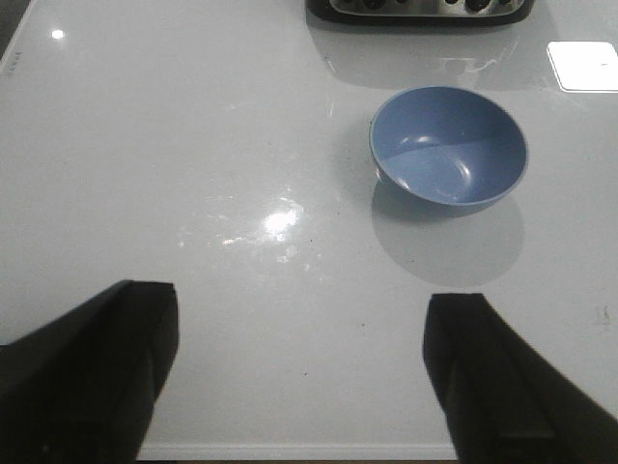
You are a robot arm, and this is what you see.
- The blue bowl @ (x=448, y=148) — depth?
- It's roughly 46.4 centimeters from the lens.
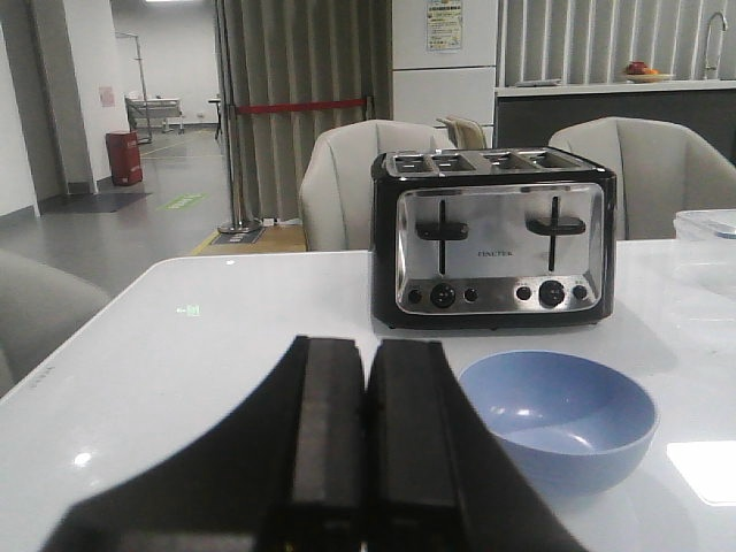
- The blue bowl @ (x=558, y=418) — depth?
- It's roughly 44.1 centimeters from the lens.
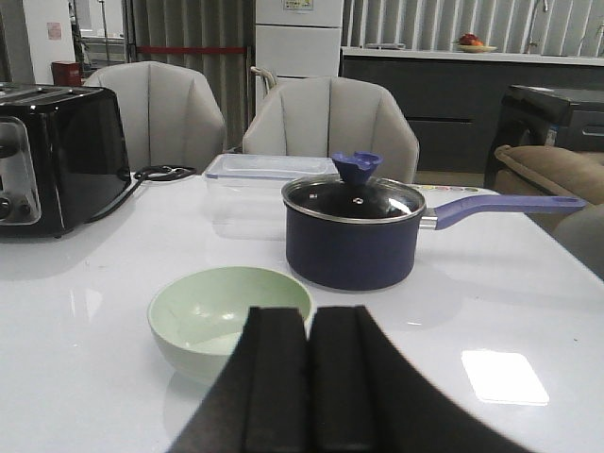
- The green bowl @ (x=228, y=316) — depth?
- It's roughly 45.9 centimeters from the lens.
